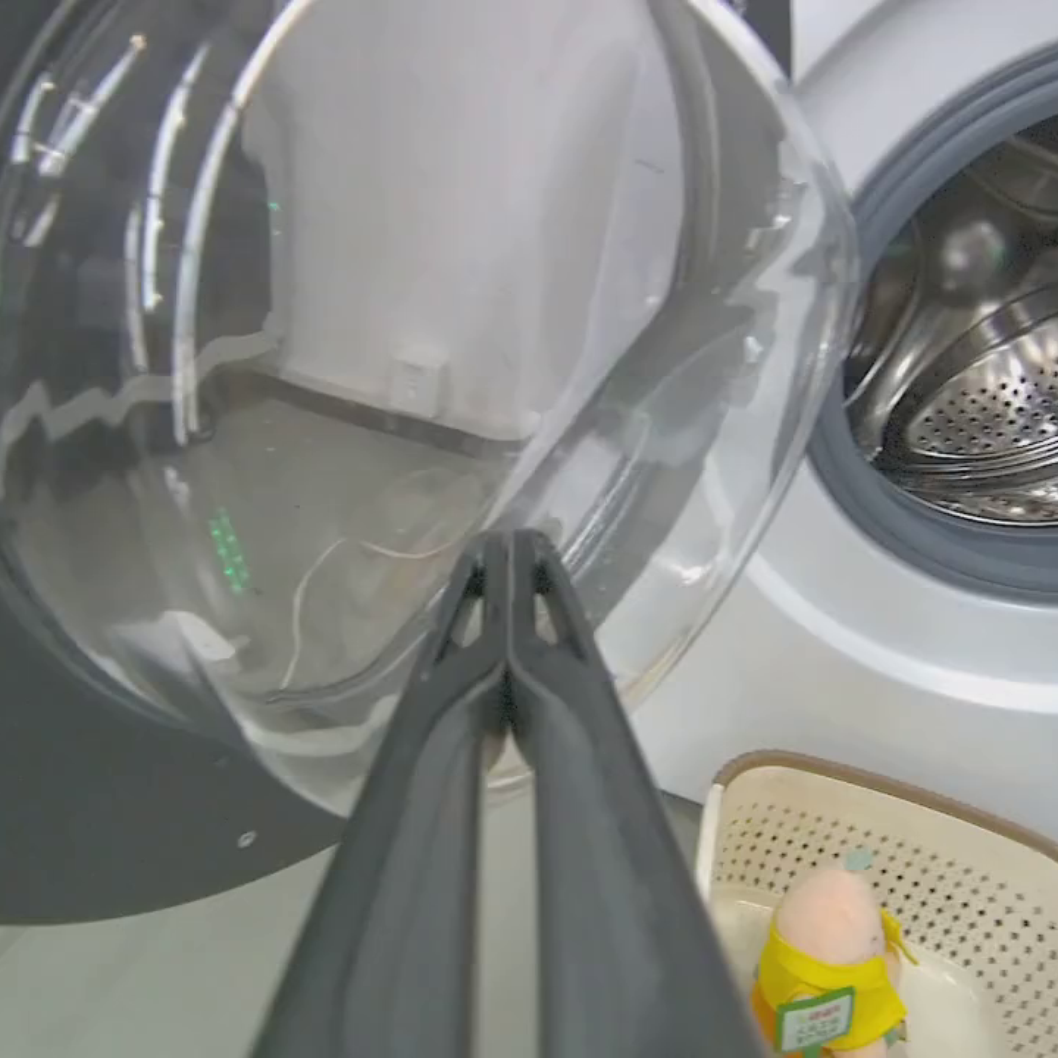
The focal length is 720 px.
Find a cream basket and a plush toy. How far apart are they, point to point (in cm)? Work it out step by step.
Cream basket: at (1027, 942), depth ≈ 52.9 cm
Plush toy: at (825, 997), depth ≈ 41.8 cm
Difference in the image plane ≈ 21.0 cm
Depth difference = 52.9 - 41.8 = 11.1 cm
Total distance = sqrt(difference in the image plane^2 + depth difference^2) = sqrt(21.0^2 + 11.1^2) = 23.8 cm
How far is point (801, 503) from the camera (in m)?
0.506
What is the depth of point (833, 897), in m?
0.461
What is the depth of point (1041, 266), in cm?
70.3
